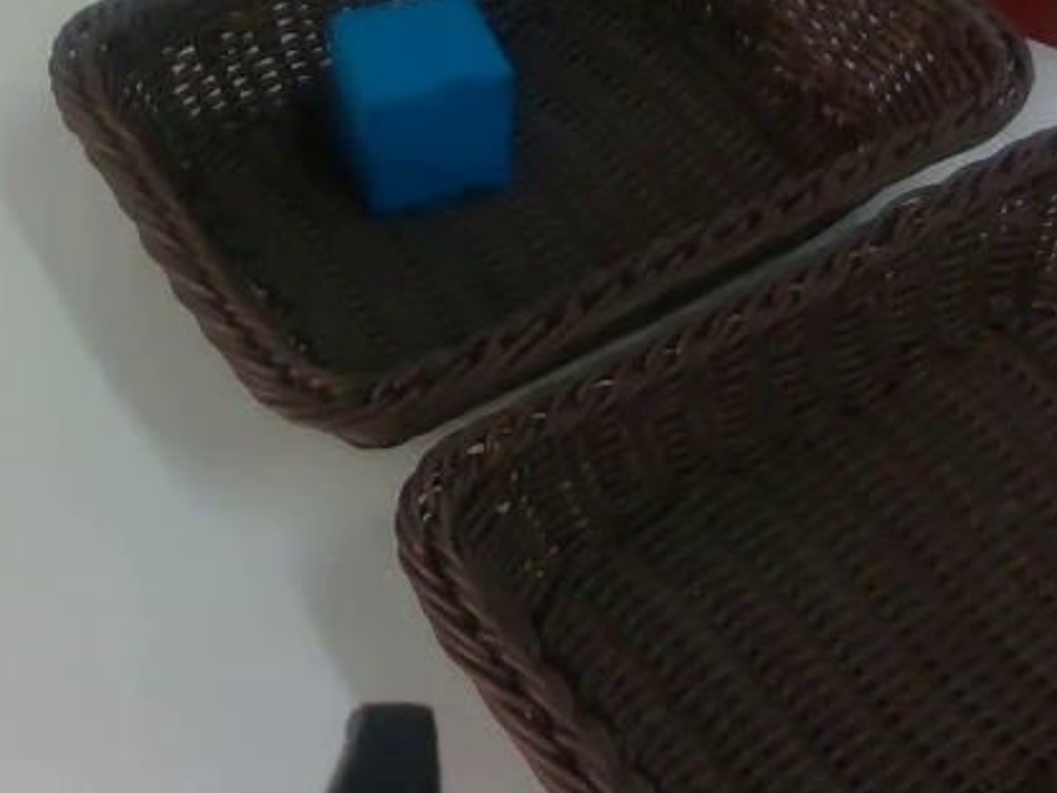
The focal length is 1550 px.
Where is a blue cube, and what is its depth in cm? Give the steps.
Pixel: (424, 87)
Edges: (403, 1), (445, 200)
Span in pixels = sqrt((445 - 403)^2 + (200 - 1)^2) = 203 px
Actual span: about 6.8 cm
Distance from the camera = focal length * actual span / span in pixels = 1550 * 6.8 / 203 = 51.9 cm
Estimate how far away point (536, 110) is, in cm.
57.2
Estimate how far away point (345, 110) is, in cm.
52.0
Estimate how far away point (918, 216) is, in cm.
48.4
